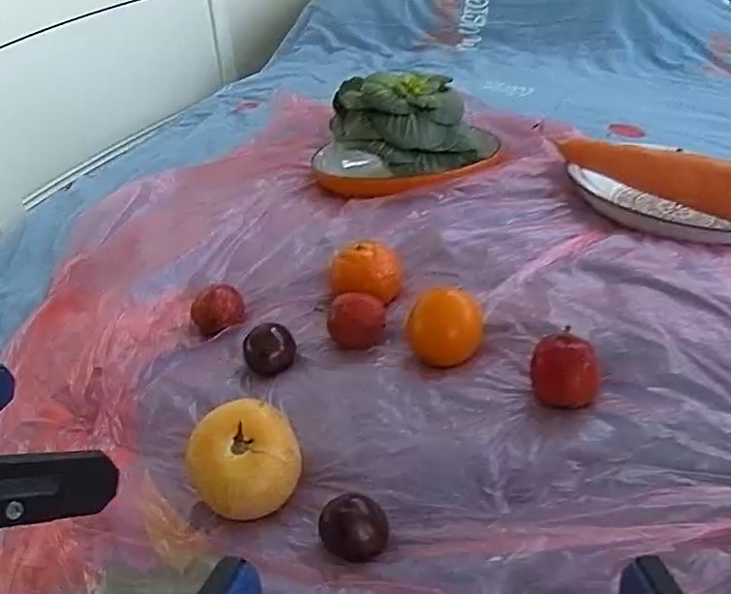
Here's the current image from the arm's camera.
What distance separates the point at column 15, row 133 from the camera? Answer in a sentence.
Looking through the camera, the point at column 15, row 133 is about 93.2 cm away.

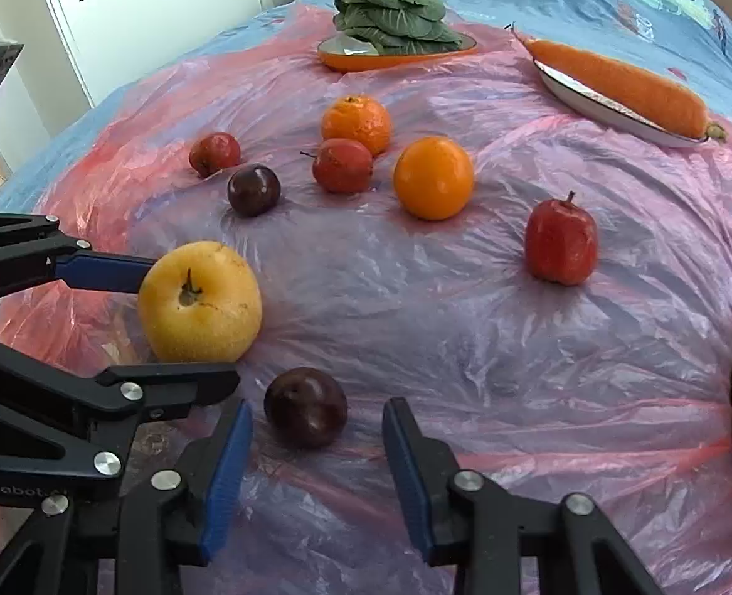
What distance separates the point at column 23, row 303 from the camera? Answer in a sentence.
Looking through the camera, the point at column 23, row 303 is about 16.1 cm away.

